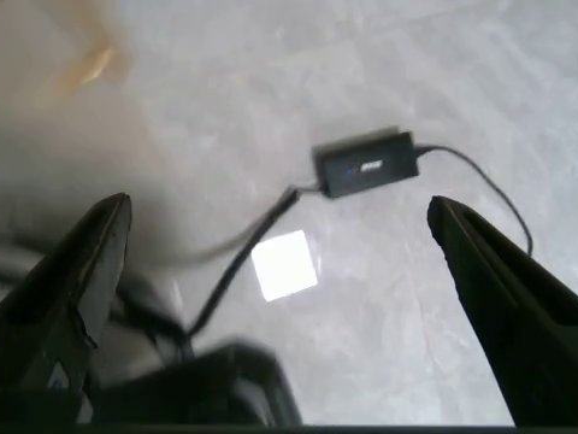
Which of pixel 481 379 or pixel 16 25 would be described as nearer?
pixel 16 25

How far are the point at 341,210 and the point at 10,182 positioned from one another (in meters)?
0.649

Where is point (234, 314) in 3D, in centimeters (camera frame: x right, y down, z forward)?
(-11.8, 20.5, 82.4)

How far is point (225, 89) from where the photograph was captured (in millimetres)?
761

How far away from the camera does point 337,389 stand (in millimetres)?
896

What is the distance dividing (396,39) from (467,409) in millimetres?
848

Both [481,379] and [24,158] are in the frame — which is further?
[481,379]

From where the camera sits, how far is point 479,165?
2.828 feet

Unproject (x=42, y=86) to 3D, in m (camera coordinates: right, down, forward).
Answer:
(-0.460, -0.245, 0.688)

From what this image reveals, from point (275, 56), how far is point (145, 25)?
0.837ft

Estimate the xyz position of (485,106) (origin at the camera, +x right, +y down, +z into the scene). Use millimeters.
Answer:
(406, -230, 854)

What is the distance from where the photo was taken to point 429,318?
0.908m

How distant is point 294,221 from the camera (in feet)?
2.673

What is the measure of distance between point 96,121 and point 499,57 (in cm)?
82.4

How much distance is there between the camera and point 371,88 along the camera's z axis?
81.4 cm

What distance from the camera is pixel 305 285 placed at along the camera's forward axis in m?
0.844

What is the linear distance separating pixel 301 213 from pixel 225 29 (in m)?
0.392

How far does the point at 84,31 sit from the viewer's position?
2.286 ft

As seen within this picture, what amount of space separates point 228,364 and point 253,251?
0.457 m

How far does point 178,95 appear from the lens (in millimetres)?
743
